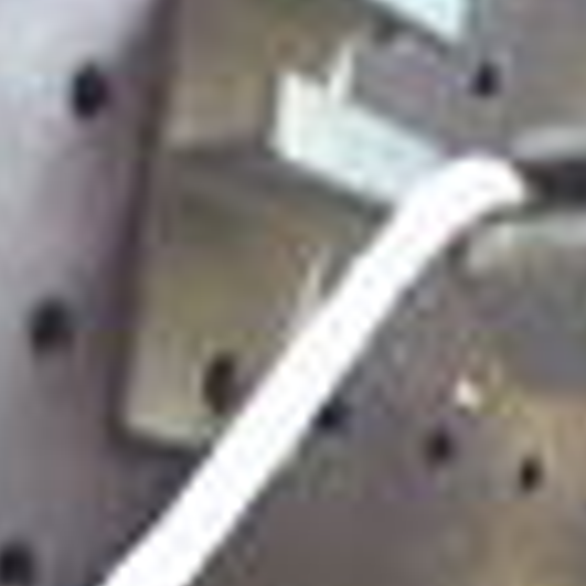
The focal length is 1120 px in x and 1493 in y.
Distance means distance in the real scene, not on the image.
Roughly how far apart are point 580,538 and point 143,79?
0.111m

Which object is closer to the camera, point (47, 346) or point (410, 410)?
point (47, 346)

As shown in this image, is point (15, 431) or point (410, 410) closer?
point (15, 431)

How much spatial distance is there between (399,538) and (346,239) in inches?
1.59

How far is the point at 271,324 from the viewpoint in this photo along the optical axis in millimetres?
158

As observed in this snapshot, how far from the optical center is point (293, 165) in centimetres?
13.2

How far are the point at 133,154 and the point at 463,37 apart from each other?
0.065 metres

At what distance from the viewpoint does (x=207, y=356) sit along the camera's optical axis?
0.151 m

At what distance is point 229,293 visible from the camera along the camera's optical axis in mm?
154

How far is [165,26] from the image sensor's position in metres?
0.150

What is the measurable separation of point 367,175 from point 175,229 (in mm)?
27

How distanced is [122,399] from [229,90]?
0.035 metres

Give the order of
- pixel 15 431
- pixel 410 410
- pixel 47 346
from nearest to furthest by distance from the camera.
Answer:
1. pixel 15 431
2. pixel 47 346
3. pixel 410 410

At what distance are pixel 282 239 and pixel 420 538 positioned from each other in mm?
48

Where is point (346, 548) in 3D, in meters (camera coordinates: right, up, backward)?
(0.008, -0.030, -0.172)

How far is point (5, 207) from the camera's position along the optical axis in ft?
0.447

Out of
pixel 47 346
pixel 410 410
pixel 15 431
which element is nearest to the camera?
pixel 15 431

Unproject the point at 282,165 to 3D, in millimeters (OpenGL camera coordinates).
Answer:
(-1, 11, -132)

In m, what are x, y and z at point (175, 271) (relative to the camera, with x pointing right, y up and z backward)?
(-0.015, 0.002, -0.148)

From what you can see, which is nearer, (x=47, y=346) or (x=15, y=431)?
(x=15, y=431)

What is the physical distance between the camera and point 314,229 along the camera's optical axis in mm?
159

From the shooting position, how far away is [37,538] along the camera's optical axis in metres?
0.140

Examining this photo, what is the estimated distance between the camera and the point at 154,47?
14.9 centimetres
